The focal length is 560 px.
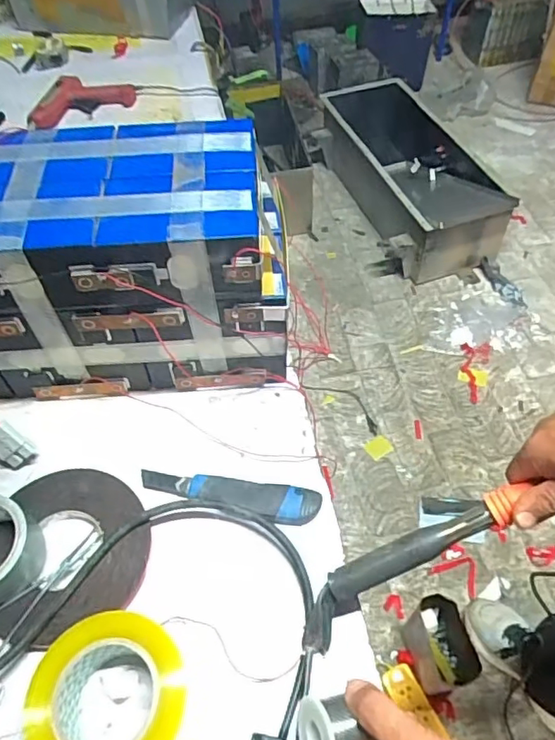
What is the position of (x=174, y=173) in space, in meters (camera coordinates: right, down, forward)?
(-0.104, -0.197, 0.560)

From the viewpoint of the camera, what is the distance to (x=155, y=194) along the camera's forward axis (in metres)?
0.537

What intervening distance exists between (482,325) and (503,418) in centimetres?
30.4

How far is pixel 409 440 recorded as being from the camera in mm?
1453

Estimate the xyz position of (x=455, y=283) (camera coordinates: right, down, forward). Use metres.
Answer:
(0.557, -0.270, 1.741)

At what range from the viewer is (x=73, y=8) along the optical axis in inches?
52.18

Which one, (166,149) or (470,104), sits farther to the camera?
(470,104)

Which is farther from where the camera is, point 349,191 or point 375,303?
point 349,191

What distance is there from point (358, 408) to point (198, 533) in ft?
3.258

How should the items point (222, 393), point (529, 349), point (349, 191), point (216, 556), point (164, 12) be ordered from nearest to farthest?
point (216, 556) → point (222, 393) → point (164, 12) → point (529, 349) → point (349, 191)

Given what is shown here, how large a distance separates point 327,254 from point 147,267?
1.449m

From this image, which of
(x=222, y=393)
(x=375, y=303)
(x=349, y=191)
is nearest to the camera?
(x=222, y=393)

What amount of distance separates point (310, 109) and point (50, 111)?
1741mm

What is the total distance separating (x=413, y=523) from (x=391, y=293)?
0.751 metres

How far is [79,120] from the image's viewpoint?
1108 mm

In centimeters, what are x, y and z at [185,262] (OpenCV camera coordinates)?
(-8.6, -10.1, 52.3)

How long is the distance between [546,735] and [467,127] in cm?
216.7

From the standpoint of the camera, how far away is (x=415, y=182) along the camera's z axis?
1930 millimetres

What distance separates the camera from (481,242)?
1.726m

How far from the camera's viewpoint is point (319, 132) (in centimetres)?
219.9

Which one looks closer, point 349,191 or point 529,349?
point 529,349

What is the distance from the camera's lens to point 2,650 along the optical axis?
508 mm

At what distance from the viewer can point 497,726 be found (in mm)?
1075
